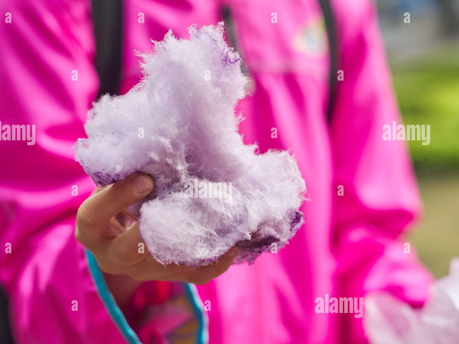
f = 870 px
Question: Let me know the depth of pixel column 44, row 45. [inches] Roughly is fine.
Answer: About 30 inches

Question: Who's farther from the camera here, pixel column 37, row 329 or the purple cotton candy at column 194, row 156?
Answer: Pixel column 37, row 329

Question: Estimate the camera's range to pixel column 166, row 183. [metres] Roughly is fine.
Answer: About 0.53 metres

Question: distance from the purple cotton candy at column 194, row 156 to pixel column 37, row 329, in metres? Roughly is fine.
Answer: About 0.27 metres

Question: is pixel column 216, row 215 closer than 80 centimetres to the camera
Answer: Yep

